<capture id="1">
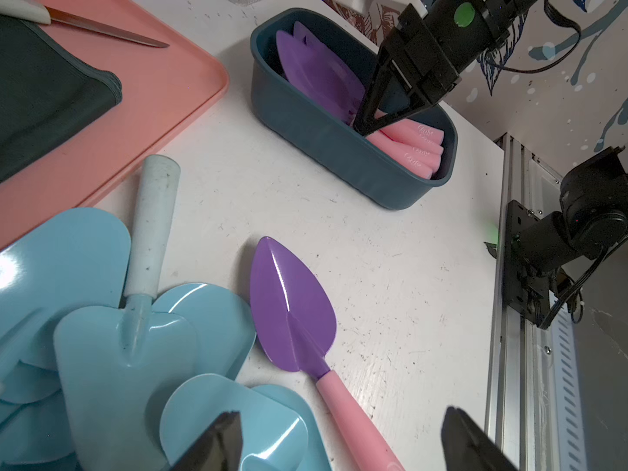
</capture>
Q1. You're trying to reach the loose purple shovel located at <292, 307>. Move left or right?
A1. Confirmed: left.

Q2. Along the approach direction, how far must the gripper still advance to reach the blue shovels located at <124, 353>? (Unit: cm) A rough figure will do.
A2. Looks like 6 cm.

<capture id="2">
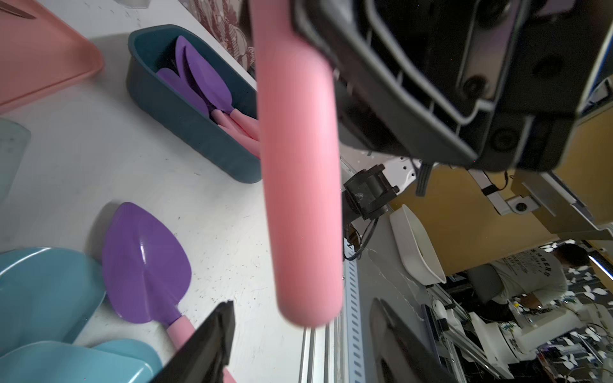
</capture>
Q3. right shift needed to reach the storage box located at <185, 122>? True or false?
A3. False

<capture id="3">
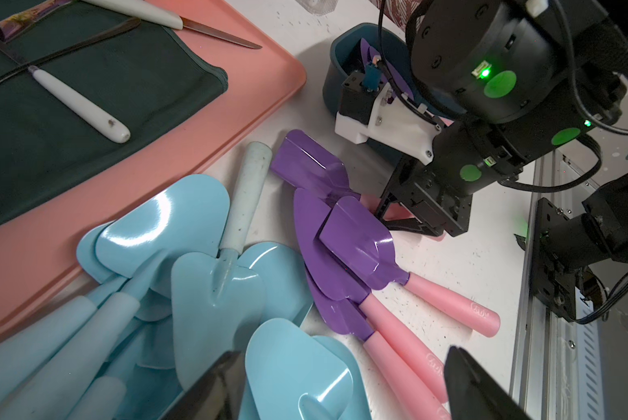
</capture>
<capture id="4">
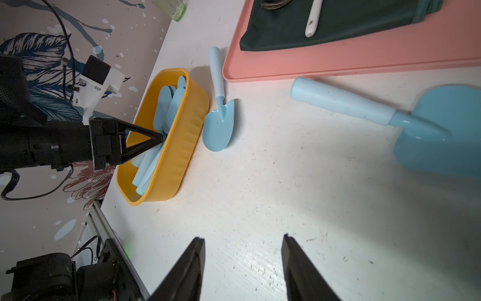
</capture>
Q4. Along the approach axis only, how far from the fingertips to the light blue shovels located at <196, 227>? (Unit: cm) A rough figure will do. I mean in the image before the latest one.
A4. About 12 cm along the axis.

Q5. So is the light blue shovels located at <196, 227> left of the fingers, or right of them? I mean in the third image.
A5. I'd say left.

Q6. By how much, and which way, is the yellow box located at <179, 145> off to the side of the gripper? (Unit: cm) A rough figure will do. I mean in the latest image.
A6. For the yellow box located at <179, 145>: 11 cm left.

